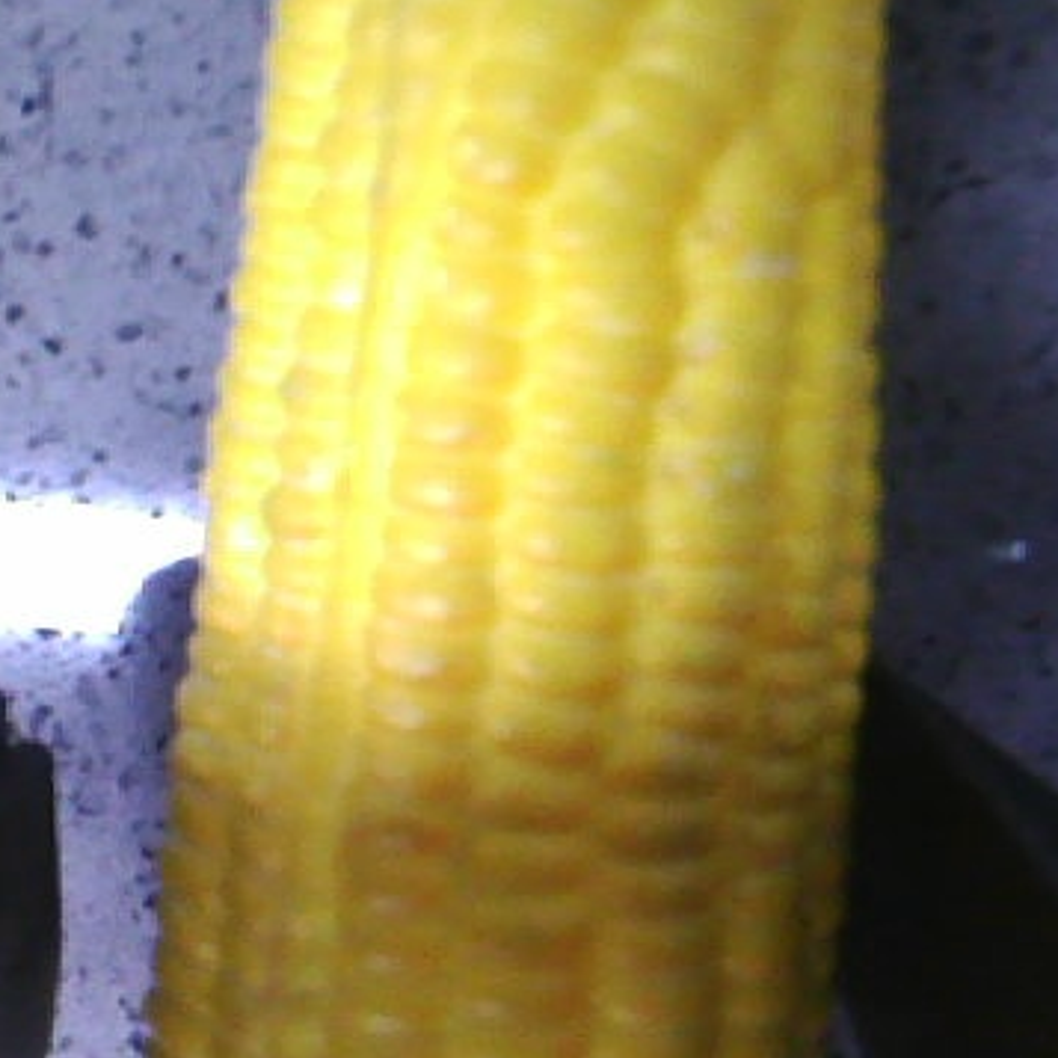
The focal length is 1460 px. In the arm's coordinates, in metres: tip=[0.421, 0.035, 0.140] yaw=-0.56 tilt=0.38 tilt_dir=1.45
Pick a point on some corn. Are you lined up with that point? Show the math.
Corn: at (502, 863)
Spot straight below the gripper: (428, 787)
Error right in the picture ~ 0.009 m
Error up in the picture ~ 0.002 m
Picture right, in the arm's axes = (cos(yaw), sin(yaw)) = (cos(-0.56), sin(-0.56)) = (0.847, -0.531)
Picture up, in the arm's axes = (-sin(yaw), cos(yaw)) = (0.531, 0.847)
Move = error right * picture right + error up * picture up = 0.009 * (0.847, -0.531) + 0.002 * (0.531, 0.847) = (0.009, -0.003) m
Goal = tip + move = (0.421, 0.035) + (0.009, -0.003) = (0.430, 0.032) m
Length of the move = sqrt(0.009**2 + (-0.003)**2) = 0.009 m
Lined up (within 0.02 m)? 0.009 < 0.02, so yes
